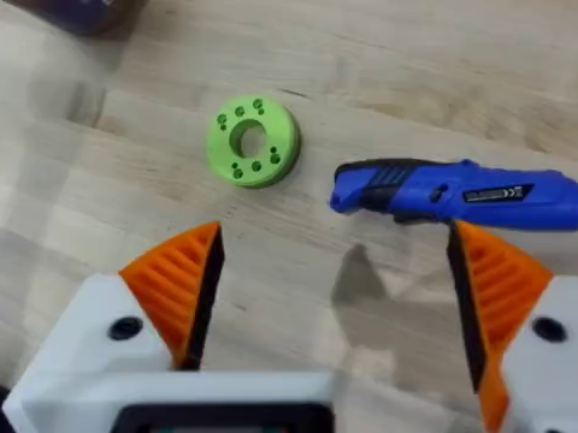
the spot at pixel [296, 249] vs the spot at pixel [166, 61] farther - The spot at pixel [166, 61]
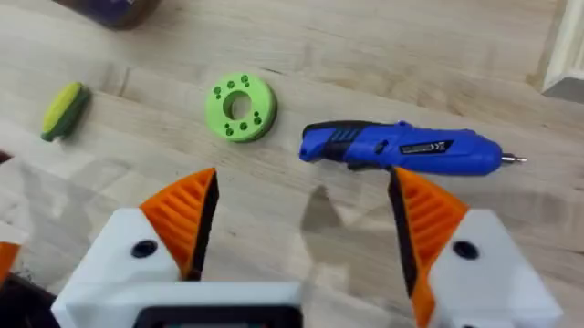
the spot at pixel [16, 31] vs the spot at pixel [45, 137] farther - The spot at pixel [16, 31]
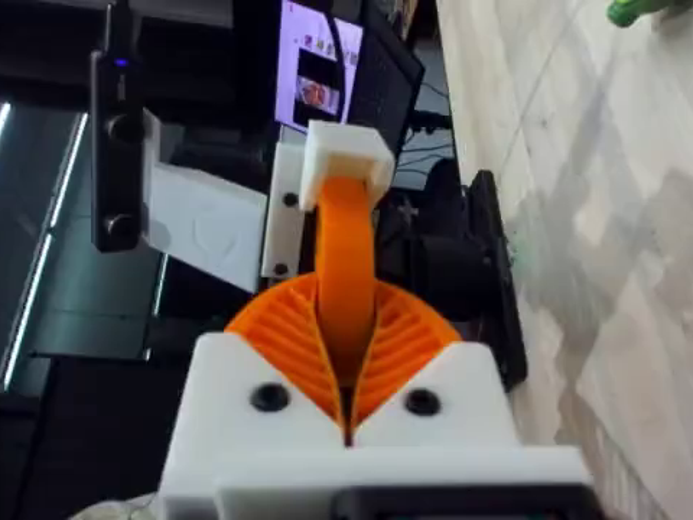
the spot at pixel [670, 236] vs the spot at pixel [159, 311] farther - The spot at pixel [159, 311]
